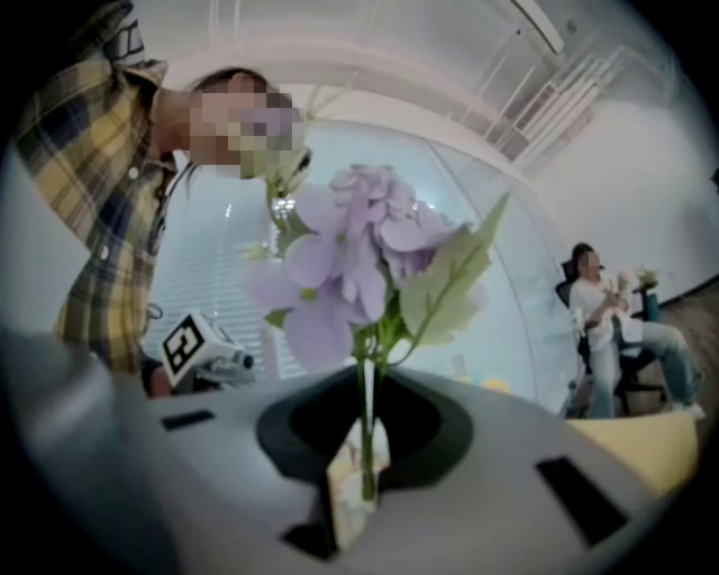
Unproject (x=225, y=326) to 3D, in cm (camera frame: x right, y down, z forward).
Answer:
(-37.6, 11.6, 37.0)

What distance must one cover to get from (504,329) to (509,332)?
39 mm

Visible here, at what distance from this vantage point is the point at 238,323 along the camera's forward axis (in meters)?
0.38

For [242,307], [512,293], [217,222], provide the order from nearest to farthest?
[242,307] < [217,222] < [512,293]

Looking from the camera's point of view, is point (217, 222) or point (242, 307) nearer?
point (242, 307)

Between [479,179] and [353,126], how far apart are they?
3.523ft

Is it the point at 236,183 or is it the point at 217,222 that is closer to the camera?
the point at 217,222

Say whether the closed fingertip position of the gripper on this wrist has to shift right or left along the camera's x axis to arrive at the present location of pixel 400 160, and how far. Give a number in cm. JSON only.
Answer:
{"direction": "right", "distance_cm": 22.1}

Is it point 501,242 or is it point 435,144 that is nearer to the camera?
point 501,242

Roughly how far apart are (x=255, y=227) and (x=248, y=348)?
0.39 m

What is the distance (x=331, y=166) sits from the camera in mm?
717

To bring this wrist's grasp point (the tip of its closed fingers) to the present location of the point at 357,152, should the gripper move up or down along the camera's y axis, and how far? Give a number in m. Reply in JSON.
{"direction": "up", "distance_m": 0.801}

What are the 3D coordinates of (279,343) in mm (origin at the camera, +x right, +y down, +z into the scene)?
(-224, 156, 398)

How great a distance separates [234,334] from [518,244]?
156.4 centimetres

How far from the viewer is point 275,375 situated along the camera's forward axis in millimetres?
364

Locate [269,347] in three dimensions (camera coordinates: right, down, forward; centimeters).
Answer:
(-24.7, 16.6, 38.5)

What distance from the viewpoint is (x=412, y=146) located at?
1.03 meters

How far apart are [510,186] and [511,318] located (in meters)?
1.68

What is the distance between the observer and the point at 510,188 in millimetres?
1351

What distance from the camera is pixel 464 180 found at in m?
1.01

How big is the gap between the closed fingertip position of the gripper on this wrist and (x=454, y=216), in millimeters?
934

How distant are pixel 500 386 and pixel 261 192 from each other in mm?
1003

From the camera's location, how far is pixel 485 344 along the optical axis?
0.58m

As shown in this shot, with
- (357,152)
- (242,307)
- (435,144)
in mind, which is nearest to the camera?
(242,307)

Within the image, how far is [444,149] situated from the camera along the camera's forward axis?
45.54 inches

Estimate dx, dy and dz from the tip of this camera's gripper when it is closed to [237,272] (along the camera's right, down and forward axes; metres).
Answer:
(-0.372, -0.085, 0.325)

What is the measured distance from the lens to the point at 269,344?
388 millimetres
